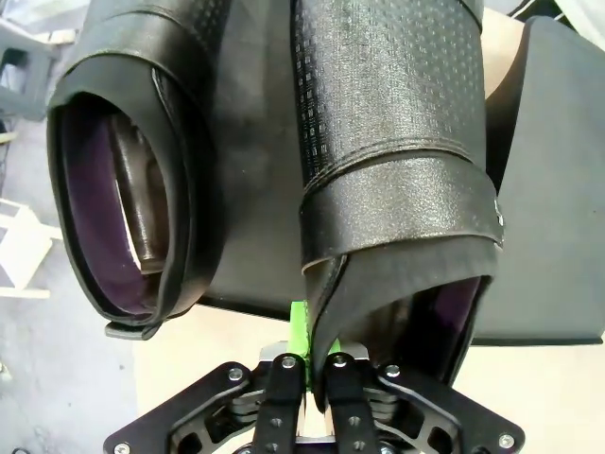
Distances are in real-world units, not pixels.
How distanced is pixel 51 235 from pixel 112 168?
116.4cm

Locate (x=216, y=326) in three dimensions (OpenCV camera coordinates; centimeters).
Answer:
(-8.0, 9.0, 30.2)

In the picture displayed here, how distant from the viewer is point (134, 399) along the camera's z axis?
1.27 m

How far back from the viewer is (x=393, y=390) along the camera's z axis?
0.307 feet

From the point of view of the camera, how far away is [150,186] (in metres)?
0.17

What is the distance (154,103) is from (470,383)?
1.227ft

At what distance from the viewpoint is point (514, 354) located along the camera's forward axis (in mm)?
307

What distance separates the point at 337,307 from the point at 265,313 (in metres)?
0.14

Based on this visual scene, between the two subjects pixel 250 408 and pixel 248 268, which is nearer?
pixel 250 408

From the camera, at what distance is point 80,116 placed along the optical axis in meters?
0.12

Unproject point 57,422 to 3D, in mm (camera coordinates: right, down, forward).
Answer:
(-1356, 1065, 1315)

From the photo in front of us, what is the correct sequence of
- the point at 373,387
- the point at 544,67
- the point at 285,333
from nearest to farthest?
the point at 373,387 < the point at 544,67 < the point at 285,333

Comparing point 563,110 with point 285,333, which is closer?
point 563,110

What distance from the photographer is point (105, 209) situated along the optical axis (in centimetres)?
15.8

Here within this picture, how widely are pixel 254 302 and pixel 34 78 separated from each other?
4.921 feet

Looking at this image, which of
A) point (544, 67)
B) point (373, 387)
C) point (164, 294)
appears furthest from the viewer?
point (544, 67)

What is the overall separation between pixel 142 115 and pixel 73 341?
1592 mm

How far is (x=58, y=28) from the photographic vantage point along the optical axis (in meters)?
1.06

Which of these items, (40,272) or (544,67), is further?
(40,272)

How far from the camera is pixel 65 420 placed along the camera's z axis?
1.31 meters

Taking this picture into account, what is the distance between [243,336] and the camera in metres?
0.30

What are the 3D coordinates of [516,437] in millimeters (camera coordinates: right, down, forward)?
(57, 55, 65)

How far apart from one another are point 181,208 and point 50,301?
61.74 inches
